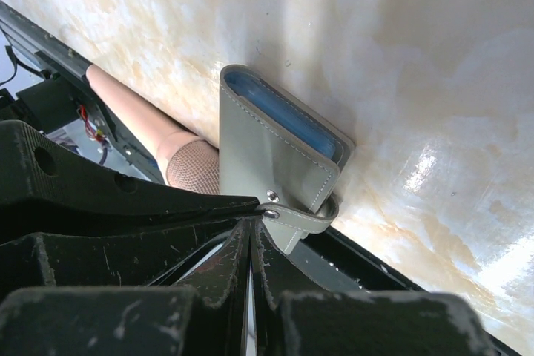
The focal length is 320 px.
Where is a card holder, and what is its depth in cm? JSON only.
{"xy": [286, 151], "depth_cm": 14.7}
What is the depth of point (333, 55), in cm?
12.3
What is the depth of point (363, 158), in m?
0.143
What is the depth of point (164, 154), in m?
0.255
